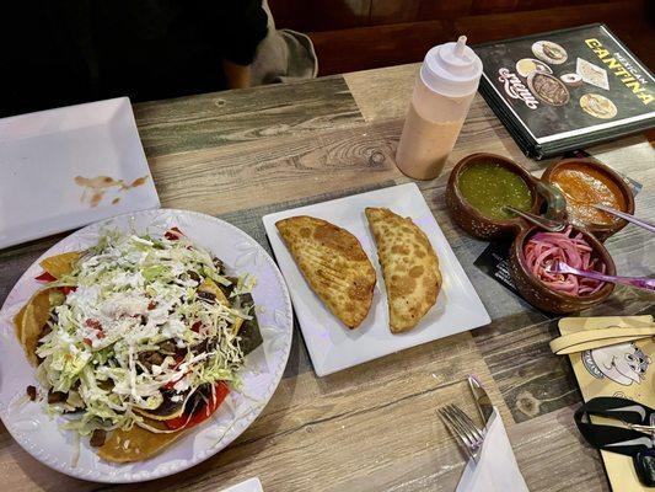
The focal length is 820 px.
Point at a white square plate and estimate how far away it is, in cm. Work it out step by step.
Pixel: (375, 326)
Edges: (282, 269), (481, 301)
Size in pixels = √((481 - 282)² + (301 - 269)²) = 202 px
Actual size ≈ 21.0 cm
Distance from the camera = focal length · actual size / size in pixels = 820 · 21.0 / 202 = 85.2 cm
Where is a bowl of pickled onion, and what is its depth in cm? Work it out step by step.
Pixel: (546, 273)
Edges: (510, 256), (613, 285)
Size in pixels = √((613 - 510)² + (285 - 256)²) = 107 px
Actual size ≈ 11.5 cm
Distance from the camera = focal length · actual size / size in pixels = 820 · 11.5 / 107 = 88.1 cm
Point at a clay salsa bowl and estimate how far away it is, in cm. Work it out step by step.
Pixel: (546, 292)
Edges: (510, 269), (613, 288)
Size in pixels = √((613 - 510)² + (288 - 269)²) = 105 px
Actual size ≈ 11.1 cm
Distance from the camera = focal length · actual size / size in pixels = 820 · 11.1 / 105 = 86.7 cm
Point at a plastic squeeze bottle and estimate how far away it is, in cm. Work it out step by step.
Pixel: (438, 108)
Edges: (413, 177), (465, 36)
Size in pixels = √((465 - 413)² + (177 - 36)²) = 150 px
Actual size ≈ 16.6 cm
Distance from the camera = focal length · actual size / size in pixels = 820 · 16.6 / 150 = 90.7 cm
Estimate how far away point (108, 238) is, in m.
0.831
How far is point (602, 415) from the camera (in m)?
0.817
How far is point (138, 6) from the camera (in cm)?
96.0
